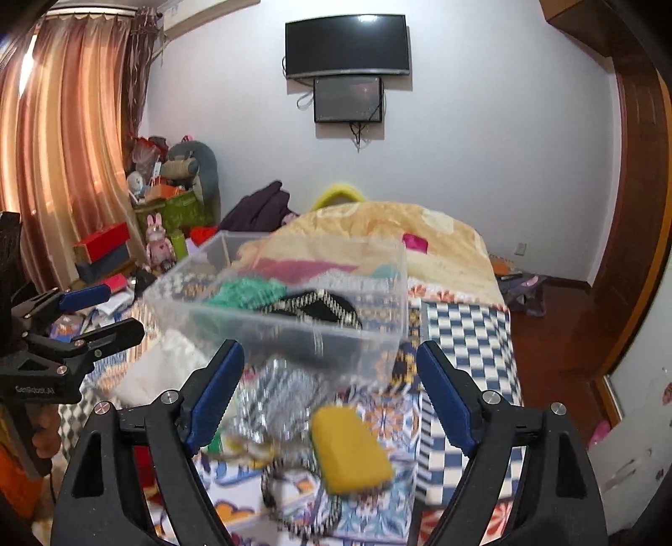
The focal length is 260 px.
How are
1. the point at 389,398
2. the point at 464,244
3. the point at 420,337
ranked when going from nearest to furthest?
1. the point at 389,398
2. the point at 420,337
3. the point at 464,244

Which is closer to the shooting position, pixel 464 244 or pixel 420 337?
pixel 420 337

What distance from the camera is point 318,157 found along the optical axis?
58.96 inches

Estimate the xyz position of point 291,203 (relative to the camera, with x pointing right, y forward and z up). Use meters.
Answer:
(-0.249, 1.688, 0.505)

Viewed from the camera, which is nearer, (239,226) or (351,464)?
(351,464)

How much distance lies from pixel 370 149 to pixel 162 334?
1491mm

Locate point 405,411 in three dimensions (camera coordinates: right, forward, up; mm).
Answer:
(65, 192, -112)

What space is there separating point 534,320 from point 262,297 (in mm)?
1575

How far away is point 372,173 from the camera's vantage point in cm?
147.9

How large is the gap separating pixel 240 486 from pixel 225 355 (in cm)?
13.2

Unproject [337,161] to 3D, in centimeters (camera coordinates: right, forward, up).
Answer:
(5.9, 148.8, 72.1)

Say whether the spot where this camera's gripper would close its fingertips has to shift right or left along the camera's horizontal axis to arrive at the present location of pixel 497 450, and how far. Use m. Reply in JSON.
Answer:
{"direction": "right", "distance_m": 0.043}

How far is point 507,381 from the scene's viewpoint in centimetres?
19.7

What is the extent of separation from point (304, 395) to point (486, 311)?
248 millimetres

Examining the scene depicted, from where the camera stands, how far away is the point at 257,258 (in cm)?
35.4

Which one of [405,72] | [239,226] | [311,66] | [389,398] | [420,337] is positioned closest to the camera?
[389,398]

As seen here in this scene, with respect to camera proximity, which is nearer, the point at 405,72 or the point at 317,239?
the point at 317,239

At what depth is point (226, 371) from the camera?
0.289 feet

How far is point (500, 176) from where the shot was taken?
1.269 m

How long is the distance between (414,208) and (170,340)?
0.811 meters

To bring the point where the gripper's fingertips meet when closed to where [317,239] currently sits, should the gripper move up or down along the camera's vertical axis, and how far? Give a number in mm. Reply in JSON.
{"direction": "up", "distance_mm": 85}

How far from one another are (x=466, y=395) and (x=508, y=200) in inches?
69.35

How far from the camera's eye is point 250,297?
0.293m

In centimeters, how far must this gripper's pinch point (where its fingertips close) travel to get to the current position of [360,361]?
7.4

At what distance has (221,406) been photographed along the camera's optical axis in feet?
0.262

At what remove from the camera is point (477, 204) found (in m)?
1.401

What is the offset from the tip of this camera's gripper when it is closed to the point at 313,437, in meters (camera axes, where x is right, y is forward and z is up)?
(-0.012, 0.025, -0.072)
